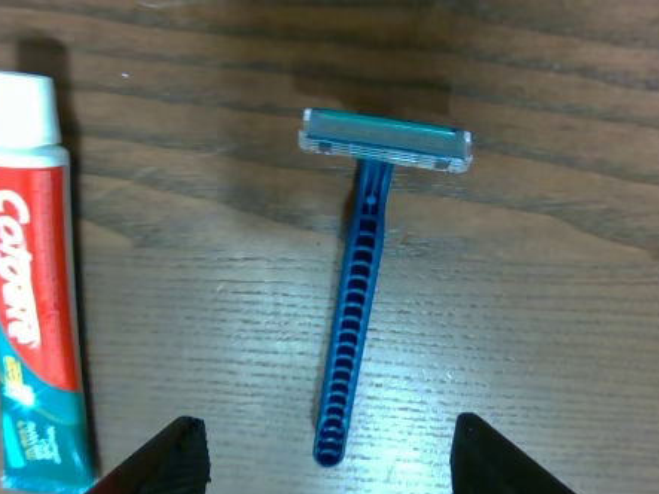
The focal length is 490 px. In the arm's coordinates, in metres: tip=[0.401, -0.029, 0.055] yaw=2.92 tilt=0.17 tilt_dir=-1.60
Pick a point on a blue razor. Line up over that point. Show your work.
Blue razor: at (387, 142)
Spot straight below the gripper: (319, 317)
Gap right in the picture ≈ 0.016 m
Gap up in the picture ≈ 0.056 m
Picture right, in the arm's axes = (cos(yaw), sin(yaw)) = (cos(2.92), sin(2.92)) = (-0.976, 0.220)
Picture up, in the arm's axes = (-sin(yaw), cos(yaw)) = (-0.220, -0.976)
Move = gap right × picture right + gap up × picture up = 0.016 × (-0.976, 0.220) + 0.056 × (-0.220, -0.976) = (-0.028, -0.051) m
Target = tip + move = (0.401, -0.029) + (-0.028, -0.051) = (0.373, -0.080) m
Distance to move = √((-0.028)² + (-0.051)²) = 0.058 m
Already lined up (within 0.02 m)? 0.058 ≥ 0.02, so no
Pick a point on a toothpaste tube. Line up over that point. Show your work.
Toothpaste tube: at (20, 154)
Spot straight below the gripper: (319, 317)
Gap right in the picture ≈ -0.079 m
Gap up in the picture ≈ 0.052 m
Picture right, in the arm's axes = (cos(yaw), sin(yaw)) = (cos(2.92), sin(2.92)) = (-0.976, 0.220)
Picture up, in the arm's axes = (-sin(yaw), cos(yaw)) = (-0.220, -0.976)
Move = gap right × picture right + gap up × picture up = -0.079 × (-0.976, 0.220) + 0.052 × (-0.220, -0.976) = (0.066, -0.068) m
Target = tip + move = (0.401, -0.029) + (0.066, -0.068) = (0.467, -0.097) m
Distance to move = √(0.066² + (-0.068)²) = 0.095 m
Already lined up (within 0.02 m)? 0.095 ≥ 0.02, so no
